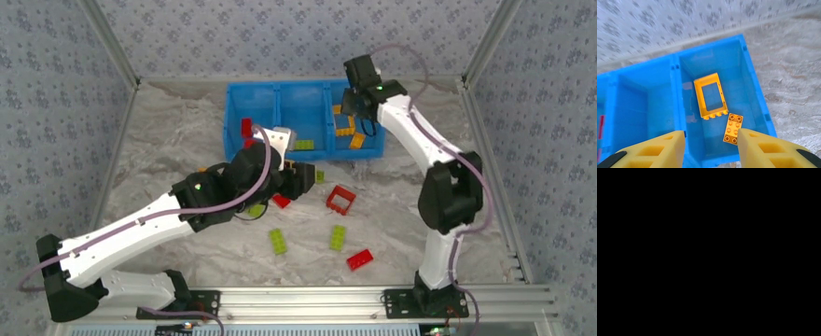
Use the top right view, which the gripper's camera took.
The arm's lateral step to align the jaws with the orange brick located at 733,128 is 5.4 cm to the right.
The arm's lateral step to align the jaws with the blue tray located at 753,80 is 7.7 cm to the right.
